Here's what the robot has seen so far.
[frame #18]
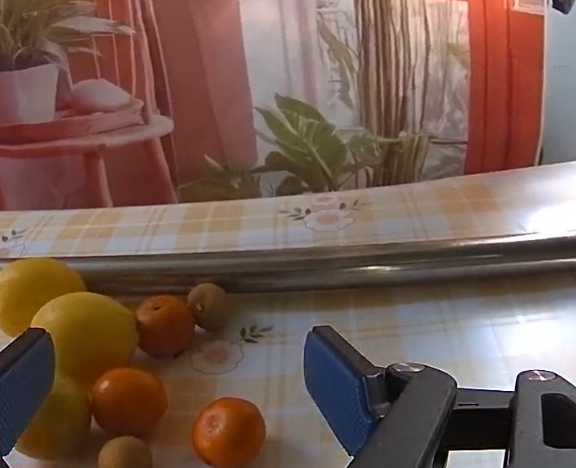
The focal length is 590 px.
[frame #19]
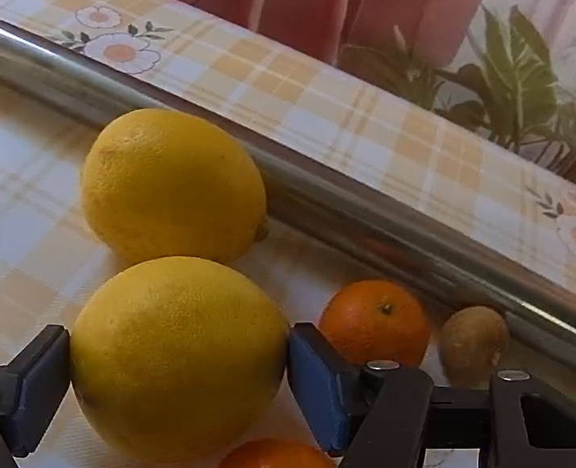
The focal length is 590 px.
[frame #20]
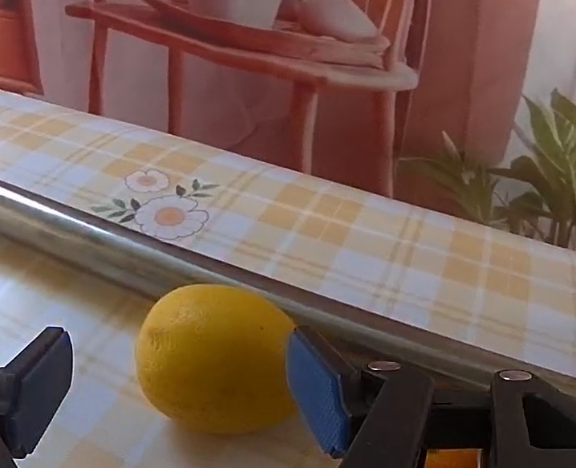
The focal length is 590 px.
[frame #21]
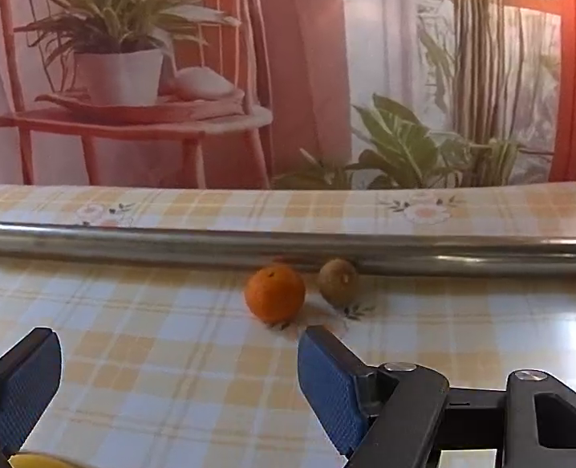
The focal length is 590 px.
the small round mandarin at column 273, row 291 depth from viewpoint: 36.9 centimetres
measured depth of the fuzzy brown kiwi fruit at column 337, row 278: 38.1 centimetres
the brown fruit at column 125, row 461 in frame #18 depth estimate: 25.8 centimetres
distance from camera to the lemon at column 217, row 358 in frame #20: 19.5 centimetres
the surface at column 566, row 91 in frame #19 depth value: 56.3 centimetres
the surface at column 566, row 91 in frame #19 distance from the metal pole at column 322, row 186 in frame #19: 45.6 centimetres
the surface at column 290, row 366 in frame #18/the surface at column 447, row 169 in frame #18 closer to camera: the surface at column 290, row 366 in frame #18
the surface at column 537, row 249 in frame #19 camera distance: 28.5 centimetres
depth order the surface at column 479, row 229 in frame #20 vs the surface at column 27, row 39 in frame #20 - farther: the surface at column 27, row 39 in frame #20
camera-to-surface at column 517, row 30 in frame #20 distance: 53.5 centimetres
